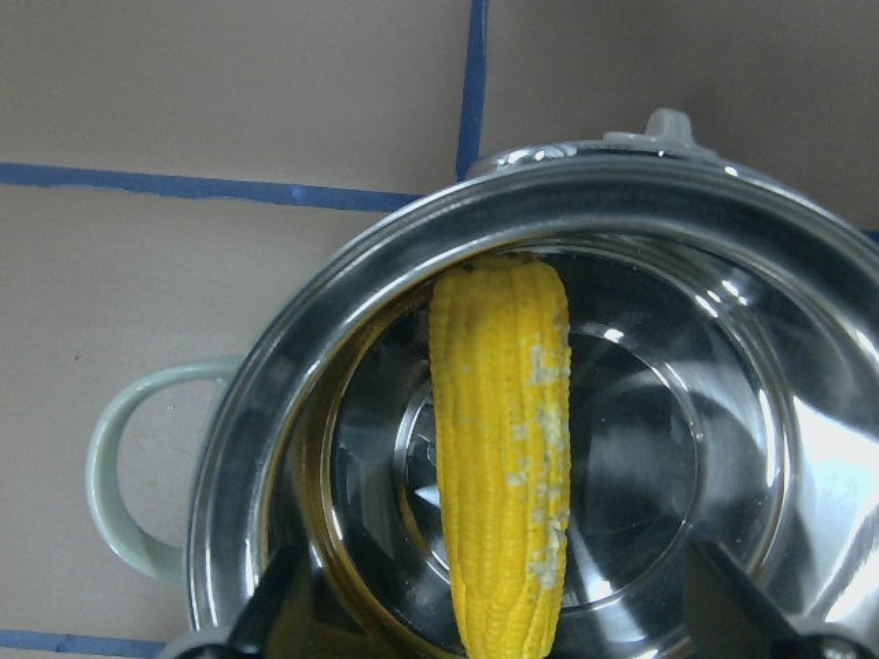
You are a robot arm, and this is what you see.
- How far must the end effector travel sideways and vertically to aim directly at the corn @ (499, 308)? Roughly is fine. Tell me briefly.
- Shift 1 cm right and 6 cm up.
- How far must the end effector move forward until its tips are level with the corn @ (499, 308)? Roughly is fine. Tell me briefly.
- I'd say 6 cm.
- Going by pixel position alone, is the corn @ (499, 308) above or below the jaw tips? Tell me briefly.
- The corn @ (499, 308) appears above the jaw tips in the photo.
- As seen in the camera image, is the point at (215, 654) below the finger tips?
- Yes.
